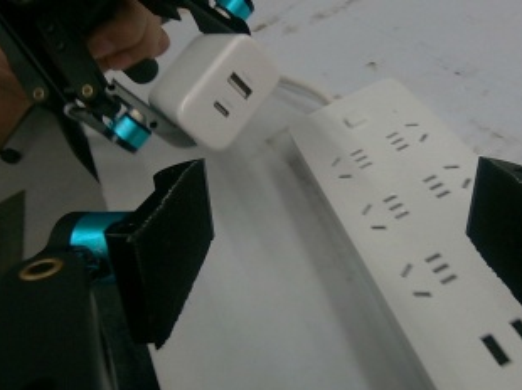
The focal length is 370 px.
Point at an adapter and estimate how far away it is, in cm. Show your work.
Location: (213, 81)
Edges: (182, 127), (251, 41)
Span in pixels = √((251 − 182)² + (127 − 41)²) = 110 px
Physical span ≈ 5.4 cm
Depth = focal length × physical span / span in pixels = 370 × 5.4 / 110 = 18.2 cm
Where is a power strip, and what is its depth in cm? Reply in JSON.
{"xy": [391, 163], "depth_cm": 21.1}
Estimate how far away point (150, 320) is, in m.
0.078
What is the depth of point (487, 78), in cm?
27.5
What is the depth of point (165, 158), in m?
0.317
